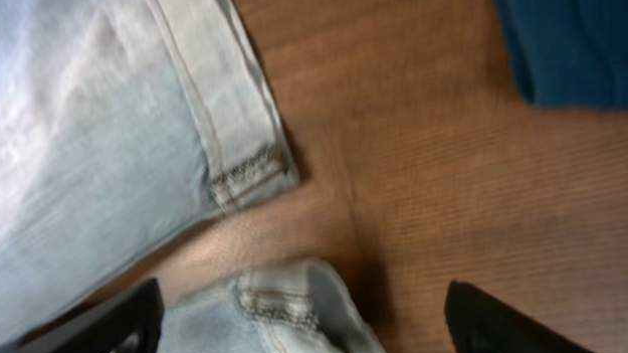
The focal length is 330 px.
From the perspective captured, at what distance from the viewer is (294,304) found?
0.437 ft

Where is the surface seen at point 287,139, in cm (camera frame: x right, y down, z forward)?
(-1.1, -1.6, 14.2)

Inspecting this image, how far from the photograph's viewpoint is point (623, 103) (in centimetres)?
10.3

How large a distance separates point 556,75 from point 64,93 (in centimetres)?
23.5

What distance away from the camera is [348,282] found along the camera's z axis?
13.1 centimetres

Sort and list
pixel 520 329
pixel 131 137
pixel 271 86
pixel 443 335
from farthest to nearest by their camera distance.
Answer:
pixel 131 137 > pixel 271 86 > pixel 443 335 > pixel 520 329

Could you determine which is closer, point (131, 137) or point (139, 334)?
point (139, 334)

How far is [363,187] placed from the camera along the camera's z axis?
5.19 inches

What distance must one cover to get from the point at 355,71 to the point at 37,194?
19.1cm

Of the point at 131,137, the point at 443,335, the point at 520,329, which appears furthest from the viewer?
the point at 131,137

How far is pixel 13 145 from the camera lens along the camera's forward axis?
0.19 metres

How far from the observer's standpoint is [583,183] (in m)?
0.11

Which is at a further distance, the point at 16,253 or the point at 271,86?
the point at 16,253

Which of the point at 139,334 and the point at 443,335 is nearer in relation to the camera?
the point at 139,334

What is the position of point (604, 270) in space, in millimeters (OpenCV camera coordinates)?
(96, 31, 108)

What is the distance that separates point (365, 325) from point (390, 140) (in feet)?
0.24

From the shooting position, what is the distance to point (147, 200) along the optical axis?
6.40 inches

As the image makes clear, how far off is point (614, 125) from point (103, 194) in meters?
0.22

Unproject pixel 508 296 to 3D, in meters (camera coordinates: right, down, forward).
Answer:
(0.069, 0.042, 0.115)

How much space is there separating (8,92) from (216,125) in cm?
15.0

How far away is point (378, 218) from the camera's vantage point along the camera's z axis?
0.13 meters

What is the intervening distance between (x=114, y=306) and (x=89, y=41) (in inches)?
6.67

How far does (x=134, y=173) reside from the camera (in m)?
0.17
